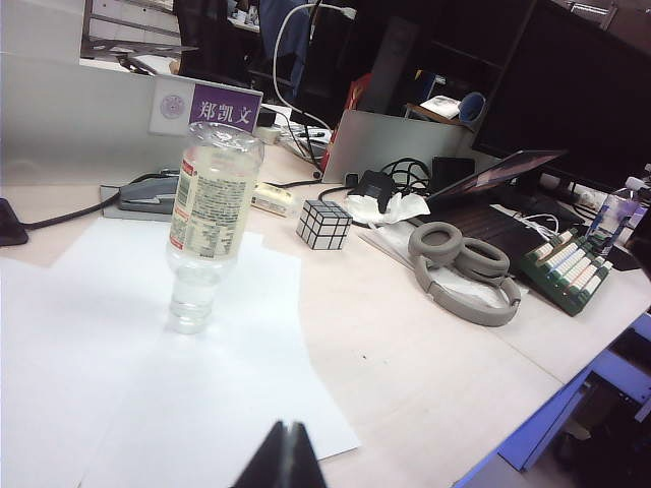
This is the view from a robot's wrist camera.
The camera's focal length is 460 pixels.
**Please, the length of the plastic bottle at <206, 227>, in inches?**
8.0

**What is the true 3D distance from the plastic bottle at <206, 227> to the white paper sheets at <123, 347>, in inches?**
5.4

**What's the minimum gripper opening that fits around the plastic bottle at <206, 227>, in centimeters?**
6.0

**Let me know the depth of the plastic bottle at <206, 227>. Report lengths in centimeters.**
38.9

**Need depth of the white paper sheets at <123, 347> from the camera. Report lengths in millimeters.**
415

